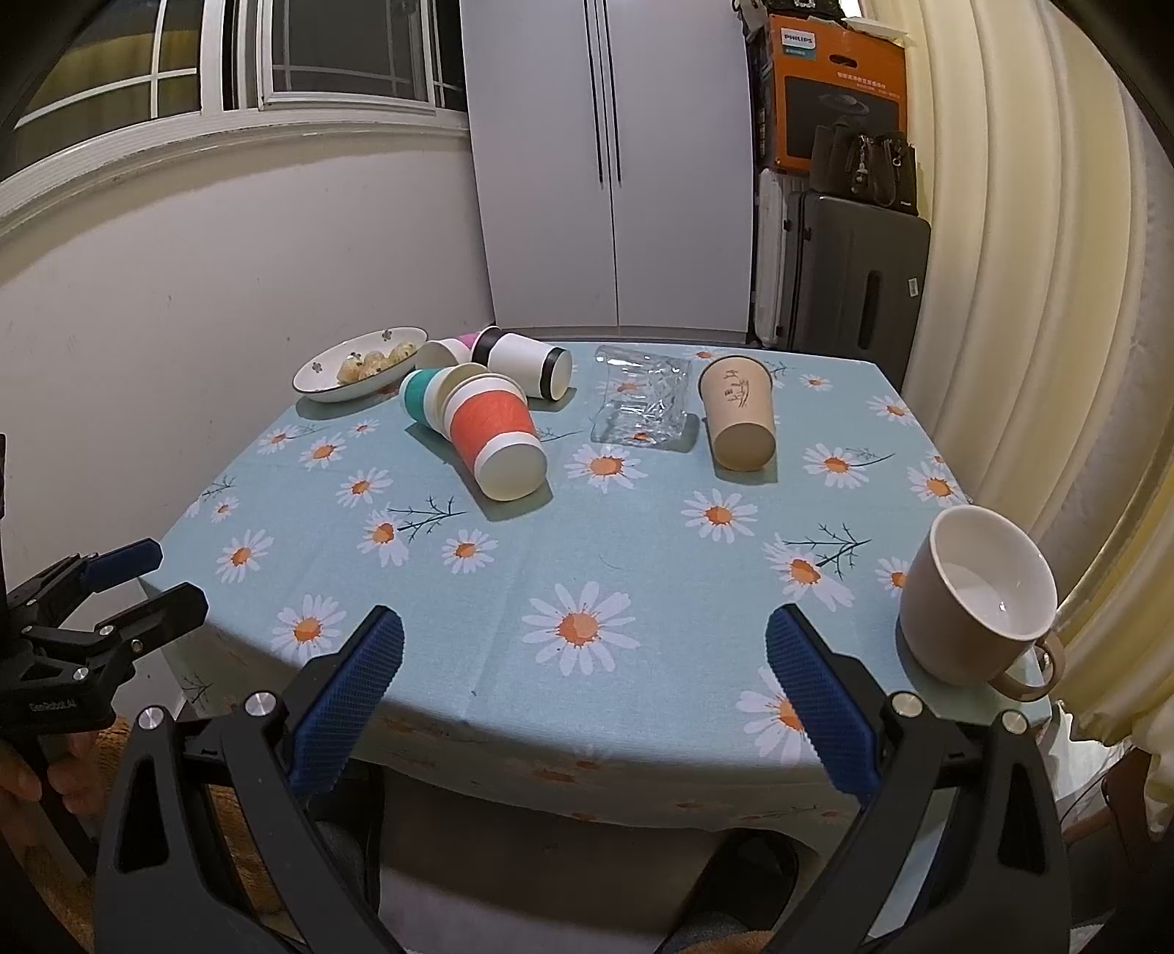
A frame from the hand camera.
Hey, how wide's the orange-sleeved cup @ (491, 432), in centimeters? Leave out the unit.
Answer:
6.2
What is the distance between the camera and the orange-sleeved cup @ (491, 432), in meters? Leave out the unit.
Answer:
0.321
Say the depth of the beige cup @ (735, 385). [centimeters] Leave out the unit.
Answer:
34.7
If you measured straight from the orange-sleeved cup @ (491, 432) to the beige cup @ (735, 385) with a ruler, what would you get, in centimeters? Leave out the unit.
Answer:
19.7
